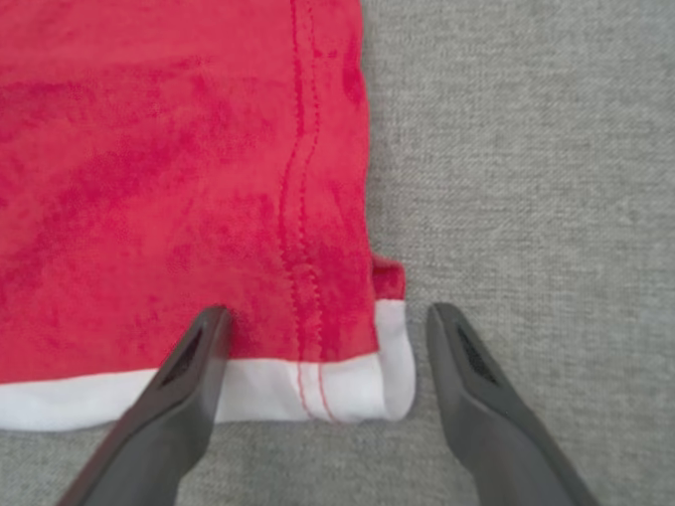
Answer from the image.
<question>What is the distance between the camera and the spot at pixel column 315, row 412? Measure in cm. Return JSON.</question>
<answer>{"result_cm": 9.6}</answer>
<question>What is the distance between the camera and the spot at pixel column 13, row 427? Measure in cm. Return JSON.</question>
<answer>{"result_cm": 11.0}</answer>
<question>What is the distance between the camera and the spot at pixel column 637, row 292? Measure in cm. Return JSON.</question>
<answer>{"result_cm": 9.0}</answer>
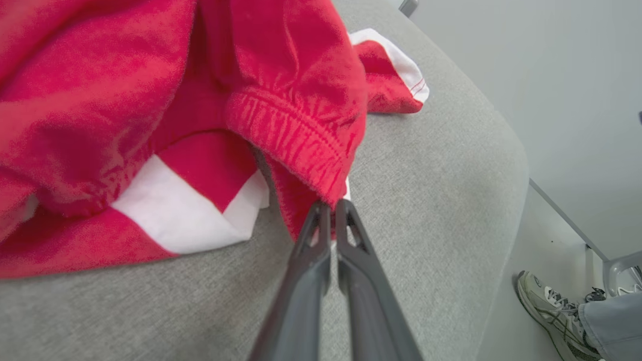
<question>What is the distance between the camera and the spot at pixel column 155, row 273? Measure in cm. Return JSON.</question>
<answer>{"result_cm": 12.5}</answer>
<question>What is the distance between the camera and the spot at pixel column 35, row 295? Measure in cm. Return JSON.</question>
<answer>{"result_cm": 10.4}</answer>
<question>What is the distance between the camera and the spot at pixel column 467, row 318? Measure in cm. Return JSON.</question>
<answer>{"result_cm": 20.4}</answer>
